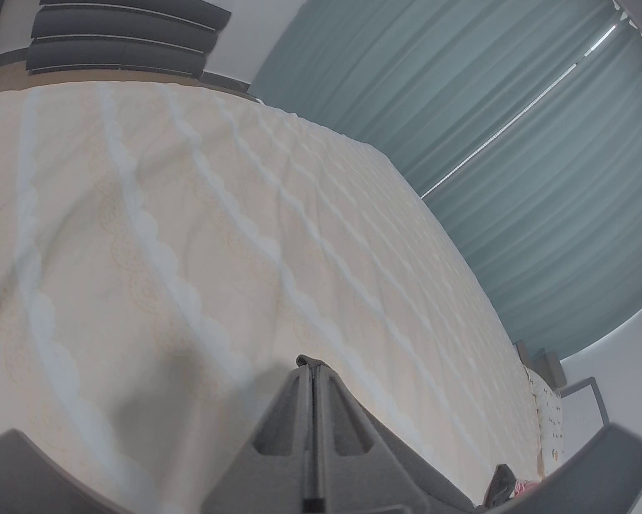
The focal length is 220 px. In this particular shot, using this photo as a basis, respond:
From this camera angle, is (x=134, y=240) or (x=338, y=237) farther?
(x=338, y=237)

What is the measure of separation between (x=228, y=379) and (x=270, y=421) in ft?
0.19

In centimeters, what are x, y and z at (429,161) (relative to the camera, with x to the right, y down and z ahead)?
(64.2, -55.9, 113.9)

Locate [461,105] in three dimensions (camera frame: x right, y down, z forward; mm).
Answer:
(797, -850, 939)

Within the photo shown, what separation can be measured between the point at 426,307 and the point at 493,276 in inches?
49.04

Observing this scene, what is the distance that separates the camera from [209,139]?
0.20 m

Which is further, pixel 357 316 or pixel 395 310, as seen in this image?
pixel 395 310

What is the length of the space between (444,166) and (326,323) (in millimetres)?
1310

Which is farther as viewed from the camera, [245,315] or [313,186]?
[313,186]

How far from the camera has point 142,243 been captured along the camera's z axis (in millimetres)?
109

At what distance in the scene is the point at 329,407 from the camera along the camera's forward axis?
6.5 centimetres

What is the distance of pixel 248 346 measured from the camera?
0.392 ft

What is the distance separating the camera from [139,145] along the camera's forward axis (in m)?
0.14

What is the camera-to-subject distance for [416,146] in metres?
1.15

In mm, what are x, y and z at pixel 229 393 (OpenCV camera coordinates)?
(-48, 72, 97)

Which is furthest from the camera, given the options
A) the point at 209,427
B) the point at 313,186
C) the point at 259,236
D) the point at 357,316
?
the point at 313,186

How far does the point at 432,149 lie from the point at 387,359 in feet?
4.30

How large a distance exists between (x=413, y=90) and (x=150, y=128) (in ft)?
4.72

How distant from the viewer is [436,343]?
0.28 m

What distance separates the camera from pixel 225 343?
0.11 m

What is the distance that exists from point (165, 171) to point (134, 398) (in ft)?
0.53

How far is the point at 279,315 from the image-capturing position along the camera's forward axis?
14.7 centimetres

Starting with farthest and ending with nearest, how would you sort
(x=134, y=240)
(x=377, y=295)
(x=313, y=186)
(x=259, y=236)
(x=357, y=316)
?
(x=313, y=186), (x=377, y=295), (x=357, y=316), (x=259, y=236), (x=134, y=240)
